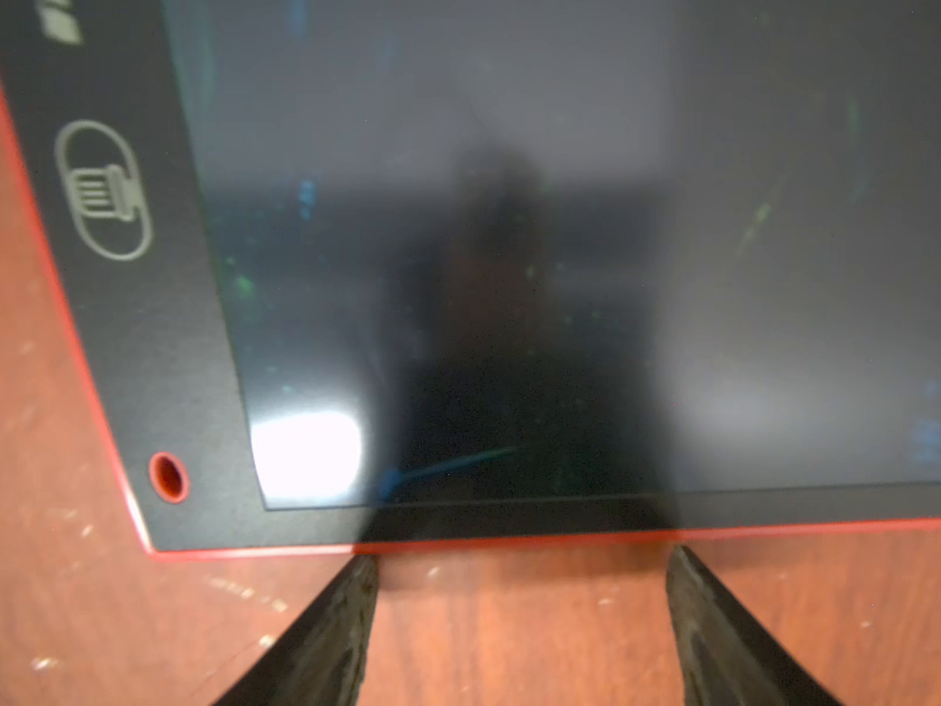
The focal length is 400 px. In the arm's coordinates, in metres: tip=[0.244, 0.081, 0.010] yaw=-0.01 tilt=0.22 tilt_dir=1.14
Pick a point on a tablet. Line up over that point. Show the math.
Tablet: pixel (590, 243)
Where the gripper would land: (531, 565)
Error right in the image: about 0.010 m
Error up in the image: about 0.072 m
Image right, in the arm's axes = (cos(yaw), sin(yaw)) = (cos(-0.01), sin(-0.01)) = (1.000, -0.010)
Image up, in the arm's axes = (-sin(yaw), cos(yaw)) = (0.010, 1.000)
Move = error right * image right + error up * image up = 0.010 * (1.000, -0.010) + 0.072 * (0.010, 1.000) = (0.011, 0.072) m
Goal = tip + move = (0.244, 0.081) + (0.011, 0.072) = (0.255, 0.153) m
Length of the move = sqrt(0.011^2 + 0.072^2) = 0.073 m
Lined up already (within 0.02 m)? 0.073 >= 0.02, so no
